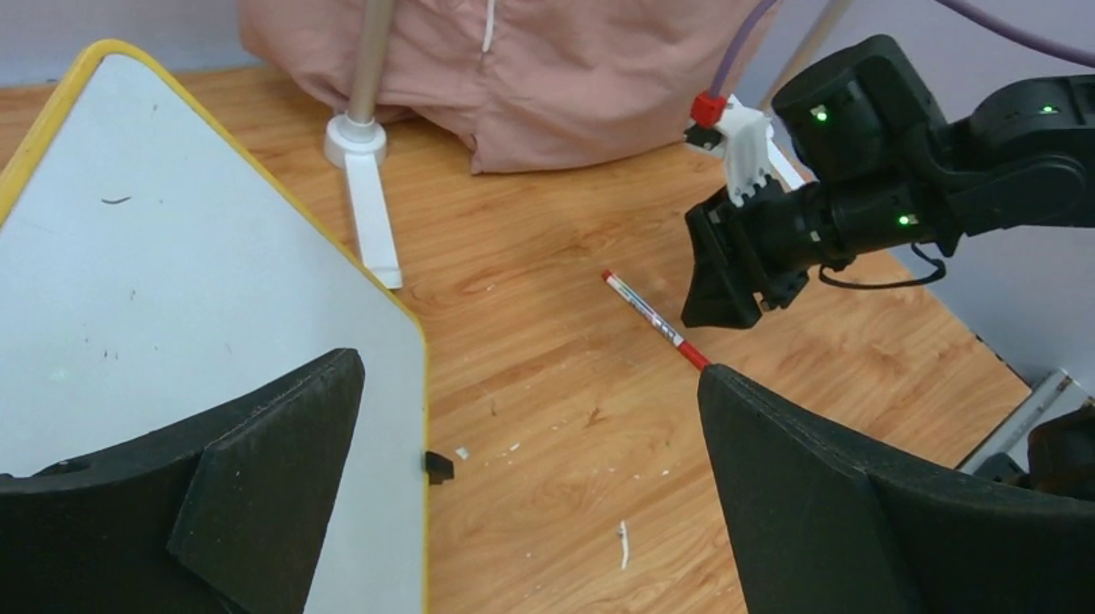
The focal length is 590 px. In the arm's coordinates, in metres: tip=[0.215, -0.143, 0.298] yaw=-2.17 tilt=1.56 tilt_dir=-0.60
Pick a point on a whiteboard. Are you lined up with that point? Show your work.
Whiteboard: pixel (162, 289)
Going straight down, the gripper lands at: (420, 592)
Offset right in the picture ≈ -0.130 m
Offset up in the picture ≈ 0.065 m
Picture right, in the arm's axes = (cos(yaw), sin(yaw)) = (cos(-2.17), sin(-2.17)) = (-0.564, -0.826)
Picture up, in the arm's axes = (-sin(yaw), cos(yaw)) = (0.826, -0.564)
Move = offset right · picture right + offset up · picture up = -0.130 · (-0.564, -0.826) + 0.065 · (0.826, -0.564) = (0.127, 0.071) m
New position = tip + move = (0.215, -0.143) + (0.127, 0.071) = (0.342, -0.072) m
Distance to move = √(0.127² + 0.071²) = 0.145 m
Lined up (within 0.02 m)? 0.145 ≥ 0.02, so no
